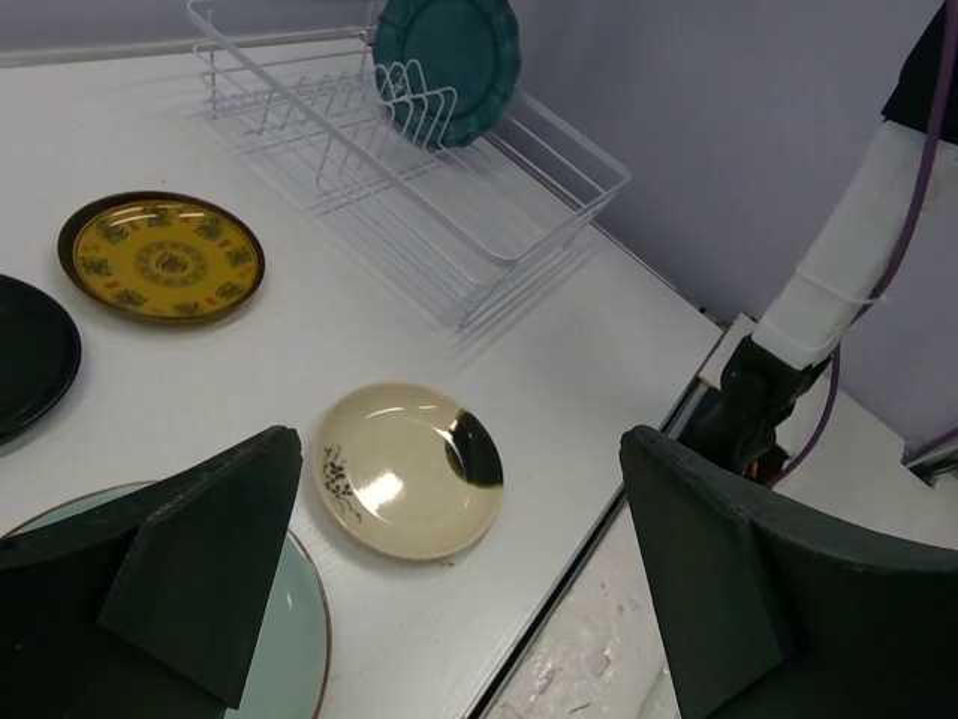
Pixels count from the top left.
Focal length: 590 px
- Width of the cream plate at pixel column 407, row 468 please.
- about 151 mm
